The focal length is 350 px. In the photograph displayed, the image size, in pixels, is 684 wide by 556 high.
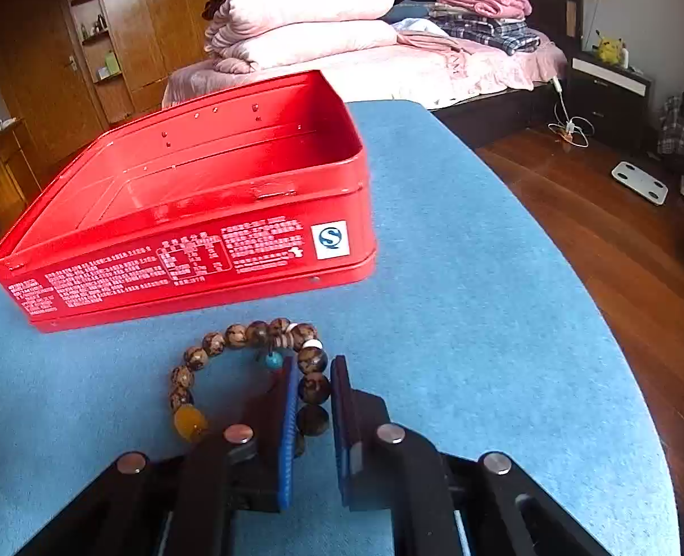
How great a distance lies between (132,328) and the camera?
17.2 centimetres

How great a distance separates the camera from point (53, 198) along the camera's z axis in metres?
0.21

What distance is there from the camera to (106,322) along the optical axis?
0.576 ft

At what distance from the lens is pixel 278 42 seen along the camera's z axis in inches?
36.57

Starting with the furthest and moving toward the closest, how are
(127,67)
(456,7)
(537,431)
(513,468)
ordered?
(127,67), (456,7), (537,431), (513,468)

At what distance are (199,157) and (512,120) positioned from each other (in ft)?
5.27

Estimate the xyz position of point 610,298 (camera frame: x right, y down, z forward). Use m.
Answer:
(0.741, 0.051, 0.744)

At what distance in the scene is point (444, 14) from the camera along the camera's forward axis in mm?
1323

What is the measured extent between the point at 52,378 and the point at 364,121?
369 mm

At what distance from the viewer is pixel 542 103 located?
147.6cm

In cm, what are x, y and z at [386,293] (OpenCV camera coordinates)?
(2.2, 0.8, 17.2)

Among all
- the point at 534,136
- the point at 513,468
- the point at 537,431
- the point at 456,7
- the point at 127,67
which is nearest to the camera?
the point at 513,468

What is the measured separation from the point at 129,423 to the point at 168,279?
0.247 ft

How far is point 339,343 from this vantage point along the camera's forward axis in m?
0.15

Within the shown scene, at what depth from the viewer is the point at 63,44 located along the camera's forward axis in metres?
1.98

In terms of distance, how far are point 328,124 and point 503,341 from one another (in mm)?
237

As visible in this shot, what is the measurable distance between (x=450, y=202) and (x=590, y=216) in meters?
1.14

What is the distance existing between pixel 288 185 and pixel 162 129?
26.1 cm

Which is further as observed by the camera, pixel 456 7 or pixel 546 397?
pixel 456 7

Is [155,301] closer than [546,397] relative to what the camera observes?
No

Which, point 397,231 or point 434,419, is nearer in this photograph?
point 434,419

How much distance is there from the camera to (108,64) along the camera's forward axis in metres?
2.23

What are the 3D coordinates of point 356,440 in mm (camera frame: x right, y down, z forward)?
(4, 39, 77)
